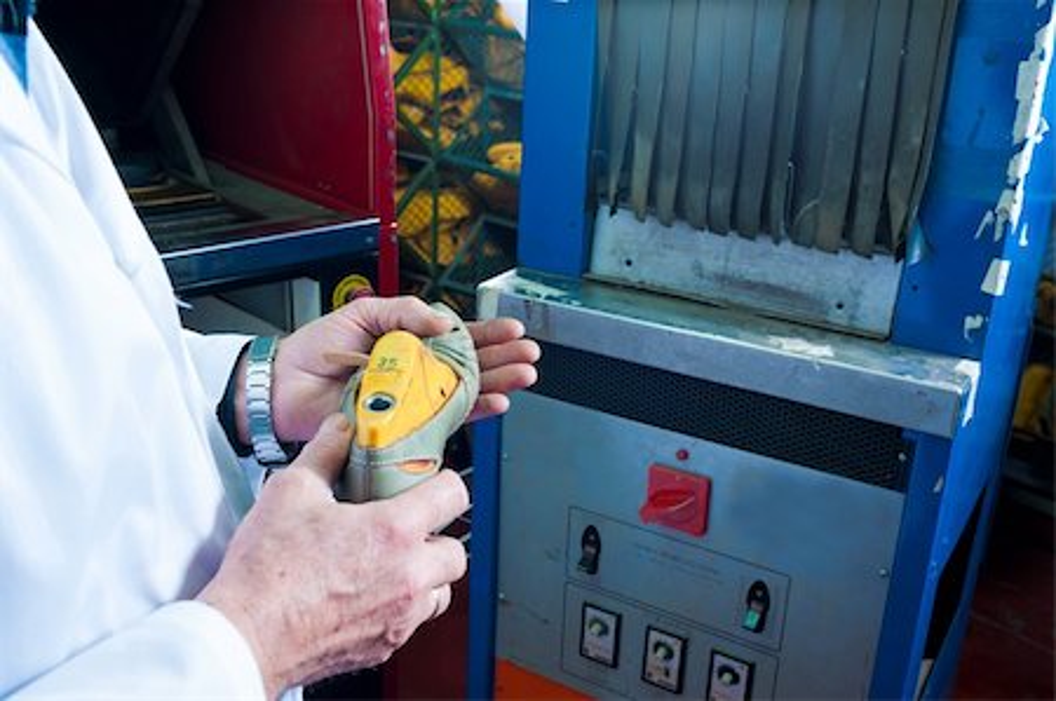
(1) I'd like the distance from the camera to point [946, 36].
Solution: 4.2 ft, roughly.
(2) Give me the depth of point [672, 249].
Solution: I'd estimate 4.9 ft.
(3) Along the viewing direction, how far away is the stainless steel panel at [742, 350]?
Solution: Approximately 4.6 ft.
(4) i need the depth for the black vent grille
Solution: Around 4.8 ft.
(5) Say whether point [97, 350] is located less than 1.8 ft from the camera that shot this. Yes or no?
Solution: No.
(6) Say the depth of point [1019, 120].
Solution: Depth: 4.2 ft.
